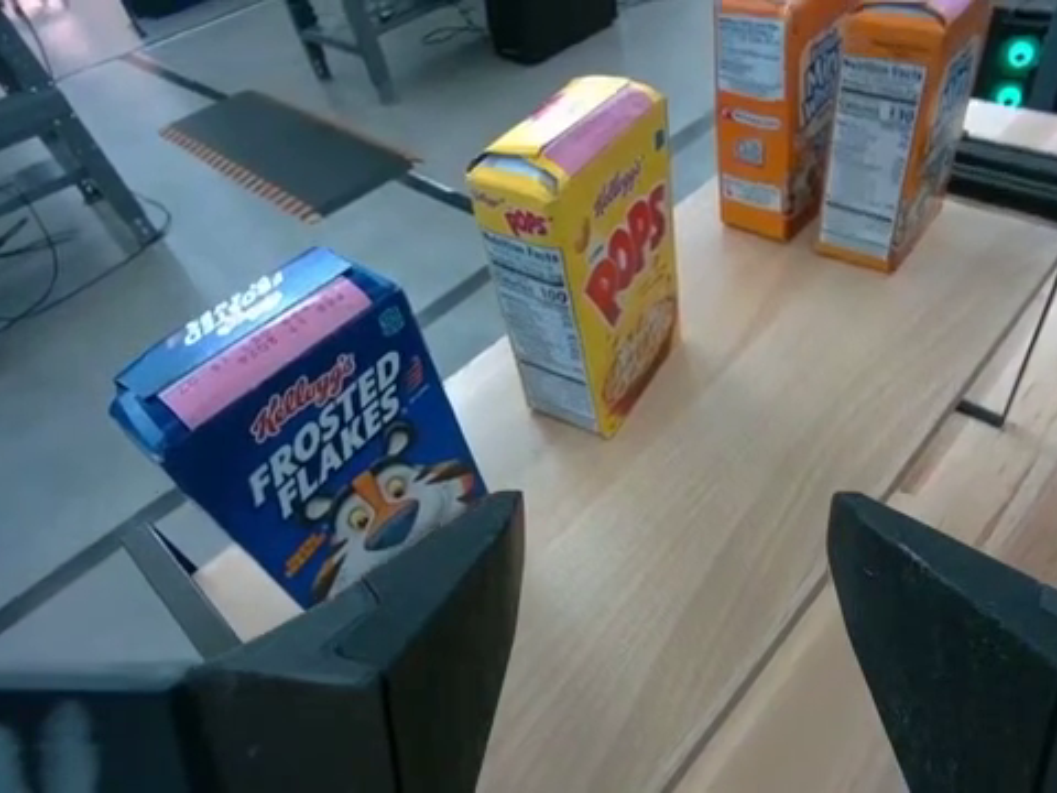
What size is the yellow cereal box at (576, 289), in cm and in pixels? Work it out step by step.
True span ≈ 13.1 cm
Edge pixels: (563, 90), (585, 426)
Apparent span = √((585 − 563)² + (426 − 90)²) = 337 px
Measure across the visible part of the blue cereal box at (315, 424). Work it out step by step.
True span ≈ 7.1 cm
Edge pixels: (197, 501), (426, 352)
Apparent span = √((426 − 197)² + (501 − 352)²) = 273 px
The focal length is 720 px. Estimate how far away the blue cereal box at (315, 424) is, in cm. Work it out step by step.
Depth = focal length × true span / apparent span = 720 × 7.1 / 273 = 18.7 cm
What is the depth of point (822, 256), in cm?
37.7
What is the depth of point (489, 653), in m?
0.086
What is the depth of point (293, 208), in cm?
262.7
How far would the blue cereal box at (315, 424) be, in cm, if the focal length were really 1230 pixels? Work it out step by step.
Depth = focal length × true span / apparent span = 1230 × 7.1 / 273 = 32.0 cm
